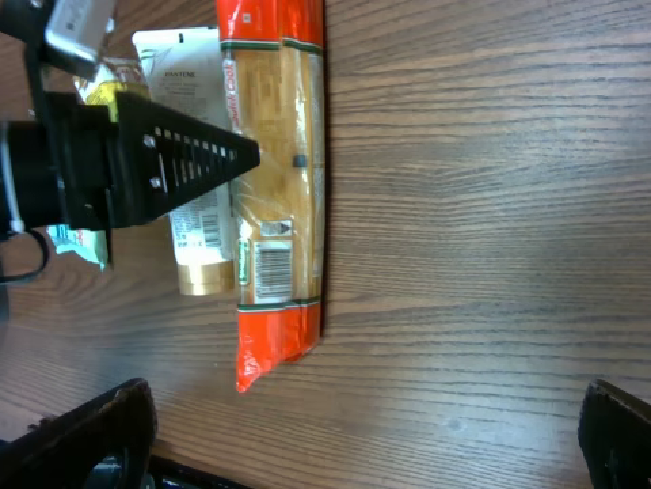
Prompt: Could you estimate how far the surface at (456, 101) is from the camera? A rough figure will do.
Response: 28 cm.

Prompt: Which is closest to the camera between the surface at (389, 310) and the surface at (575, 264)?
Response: The surface at (575, 264).

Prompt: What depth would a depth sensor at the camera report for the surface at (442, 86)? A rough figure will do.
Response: 28 cm.

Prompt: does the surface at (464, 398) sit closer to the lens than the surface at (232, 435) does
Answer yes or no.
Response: Yes.

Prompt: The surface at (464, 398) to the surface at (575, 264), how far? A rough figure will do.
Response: 12 cm.

